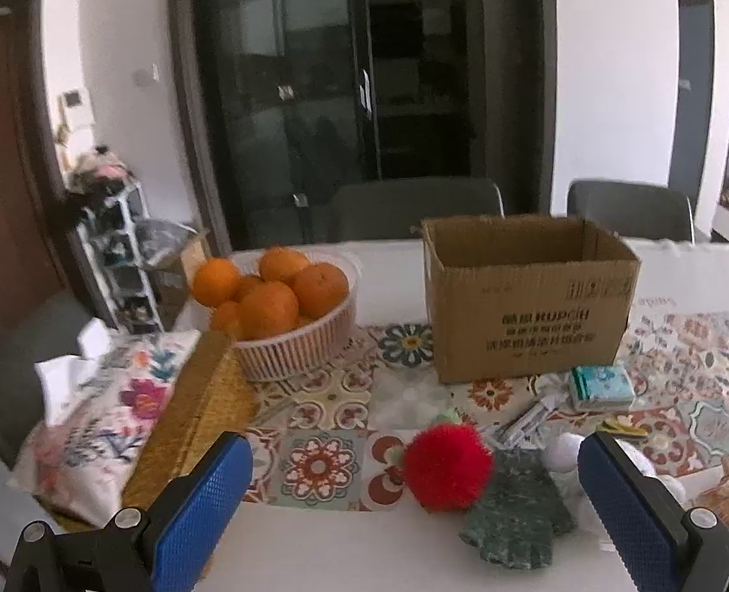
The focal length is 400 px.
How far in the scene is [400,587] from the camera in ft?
0.827

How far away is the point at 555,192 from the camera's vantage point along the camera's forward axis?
4.837 feet

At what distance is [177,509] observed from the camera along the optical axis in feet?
0.236

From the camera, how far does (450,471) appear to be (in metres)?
0.278

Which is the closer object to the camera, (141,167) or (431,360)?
(431,360)

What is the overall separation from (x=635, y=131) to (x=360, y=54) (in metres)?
1.182

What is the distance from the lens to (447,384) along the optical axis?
0.448 meters

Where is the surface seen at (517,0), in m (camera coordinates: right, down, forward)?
(0.592, -1.284, 1.247)

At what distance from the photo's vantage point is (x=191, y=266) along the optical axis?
171.0cm

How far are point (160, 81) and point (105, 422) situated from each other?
1.708 meters

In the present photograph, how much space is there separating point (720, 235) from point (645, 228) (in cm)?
225.0

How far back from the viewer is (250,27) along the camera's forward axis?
135.5 centimetres

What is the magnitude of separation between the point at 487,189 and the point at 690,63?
10.298 feet

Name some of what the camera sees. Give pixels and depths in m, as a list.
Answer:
- wicker tissue box (189, 413): 0.327 m
- open cardboard box (529, 295): 0.373 m
- dark green knitted glove (516, 513): 0.265 m
- red fluffy pom-pom (449, 466): 0.280 m

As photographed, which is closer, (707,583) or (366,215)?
(707,583)

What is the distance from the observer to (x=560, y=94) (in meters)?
1.261

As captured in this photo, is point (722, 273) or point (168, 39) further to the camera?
point (168, 39)

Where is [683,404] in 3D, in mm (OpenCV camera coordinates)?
(377, 126, 345)
